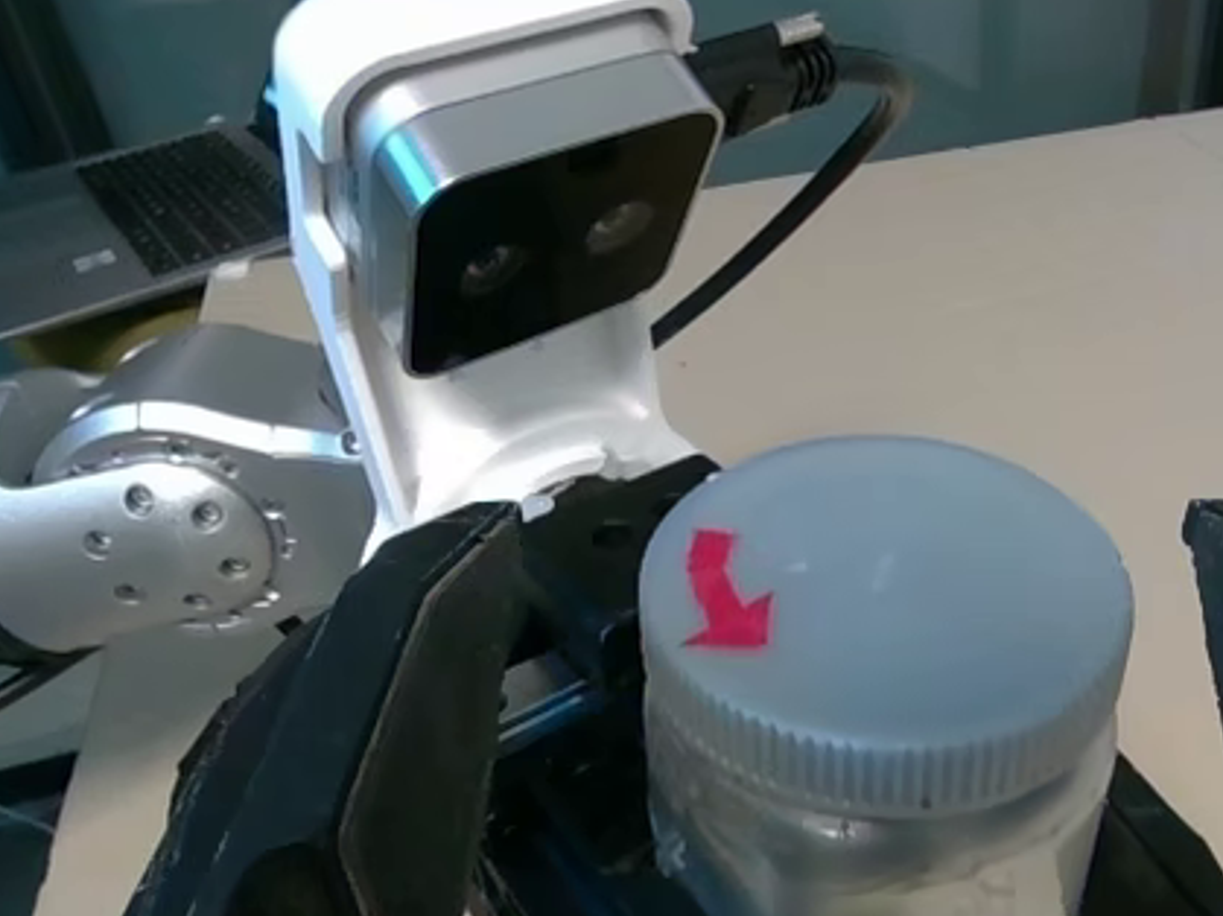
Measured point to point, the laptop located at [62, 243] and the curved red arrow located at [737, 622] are 72.9 centimetres apart.
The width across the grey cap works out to 5.1 centimetres.
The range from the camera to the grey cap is 12.0 centimetres.
